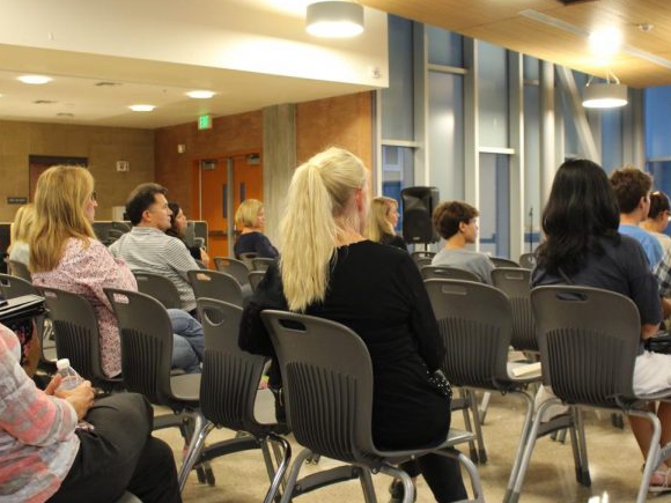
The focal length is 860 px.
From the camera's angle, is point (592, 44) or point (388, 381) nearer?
point (388, 381)

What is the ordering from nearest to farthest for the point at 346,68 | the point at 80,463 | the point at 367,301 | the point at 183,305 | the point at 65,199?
the point at 80,463
the point at 367,301
the point at 65,199
the point at 183,305
the point at 346,68

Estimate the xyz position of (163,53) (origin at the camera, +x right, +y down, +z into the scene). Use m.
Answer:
(-1.55, -1.79, 7.89)

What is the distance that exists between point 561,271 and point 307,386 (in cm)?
132

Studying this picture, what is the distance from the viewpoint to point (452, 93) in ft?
38.0

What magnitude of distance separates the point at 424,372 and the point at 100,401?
0.89 meters

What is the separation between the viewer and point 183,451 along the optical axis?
4318mm

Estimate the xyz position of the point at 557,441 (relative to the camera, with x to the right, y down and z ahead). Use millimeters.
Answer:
(1118, 958, 4290)

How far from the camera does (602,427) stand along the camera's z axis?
451cm

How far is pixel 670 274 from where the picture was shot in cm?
385

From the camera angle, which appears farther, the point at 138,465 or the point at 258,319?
the point at 258,319

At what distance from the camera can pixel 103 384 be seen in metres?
3.58

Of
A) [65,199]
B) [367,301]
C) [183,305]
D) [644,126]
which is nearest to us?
[367,301]

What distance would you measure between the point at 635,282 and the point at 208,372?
1587mm

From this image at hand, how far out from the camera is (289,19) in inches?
350

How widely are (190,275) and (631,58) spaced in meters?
7.82

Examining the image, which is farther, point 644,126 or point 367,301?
point 644,126

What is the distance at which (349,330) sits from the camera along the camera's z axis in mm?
2251

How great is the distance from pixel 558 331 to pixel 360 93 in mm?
7562

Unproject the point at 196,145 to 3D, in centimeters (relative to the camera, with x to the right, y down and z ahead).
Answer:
(-217, -166, 1358)

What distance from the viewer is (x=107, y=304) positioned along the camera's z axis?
3.58m

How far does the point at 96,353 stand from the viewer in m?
3.49

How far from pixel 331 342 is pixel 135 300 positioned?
3.67ft
